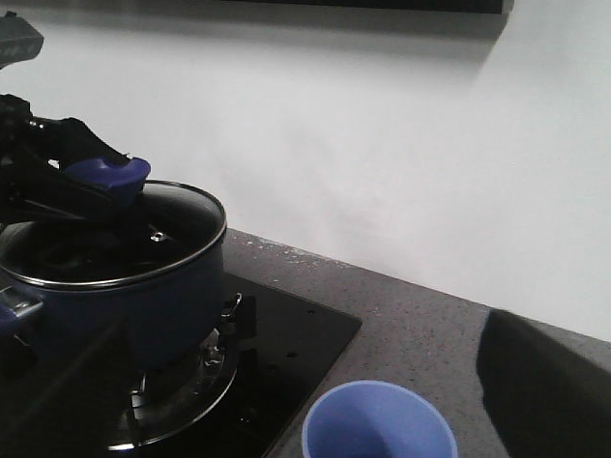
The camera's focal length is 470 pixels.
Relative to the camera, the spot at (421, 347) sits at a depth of 19 in.
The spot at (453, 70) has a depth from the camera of 17 in.
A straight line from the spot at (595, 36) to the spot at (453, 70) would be 4 in long.
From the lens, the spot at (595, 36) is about 15 in away.
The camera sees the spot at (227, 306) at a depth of 17 in.
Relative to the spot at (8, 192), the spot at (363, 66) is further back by 7 in.
